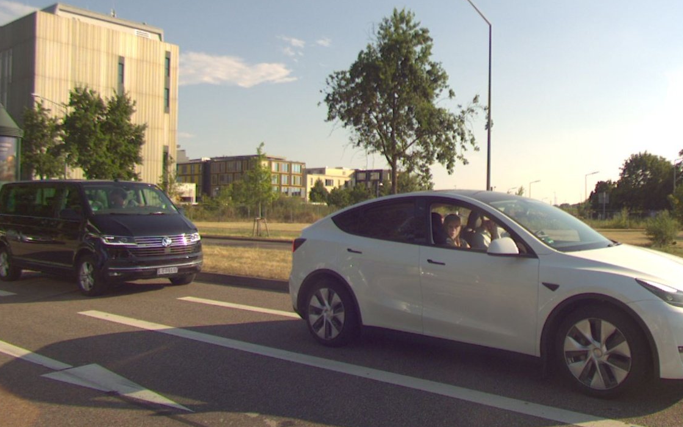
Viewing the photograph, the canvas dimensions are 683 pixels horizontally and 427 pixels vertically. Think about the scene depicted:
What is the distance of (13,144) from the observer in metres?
26.2

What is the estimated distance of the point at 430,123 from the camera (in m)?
27.5

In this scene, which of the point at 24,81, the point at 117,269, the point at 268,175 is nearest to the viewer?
the point at 117,269

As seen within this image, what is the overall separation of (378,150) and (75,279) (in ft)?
65.5

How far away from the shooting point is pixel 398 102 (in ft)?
87.0

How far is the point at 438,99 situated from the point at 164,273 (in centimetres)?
2274

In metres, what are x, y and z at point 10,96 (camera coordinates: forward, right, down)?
(79.60, -40.07, -13.98)

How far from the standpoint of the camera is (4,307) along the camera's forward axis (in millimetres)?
9764

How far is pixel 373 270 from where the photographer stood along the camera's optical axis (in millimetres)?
5990

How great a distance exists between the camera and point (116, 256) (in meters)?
10.3

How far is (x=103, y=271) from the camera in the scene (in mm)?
10254

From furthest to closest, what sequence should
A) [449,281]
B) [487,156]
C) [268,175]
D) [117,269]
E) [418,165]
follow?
[268,175] → [418,165] → [487,156] → [117,269] → [449,281]

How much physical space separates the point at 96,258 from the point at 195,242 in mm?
1613

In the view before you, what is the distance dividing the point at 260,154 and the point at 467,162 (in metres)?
13.1

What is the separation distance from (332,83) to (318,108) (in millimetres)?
1761

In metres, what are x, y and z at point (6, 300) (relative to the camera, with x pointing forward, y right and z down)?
(10.44, -5.26, 1.33)

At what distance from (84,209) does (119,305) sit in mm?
4057

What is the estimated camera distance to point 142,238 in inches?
409

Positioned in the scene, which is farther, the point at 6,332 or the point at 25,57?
the point at 25,57

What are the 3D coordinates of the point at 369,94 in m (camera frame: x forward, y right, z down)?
(27.26, 1.31, -5.16)

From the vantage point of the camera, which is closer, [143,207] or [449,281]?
[449,281]

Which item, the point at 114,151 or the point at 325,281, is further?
the point at 114,151

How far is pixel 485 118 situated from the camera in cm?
2772
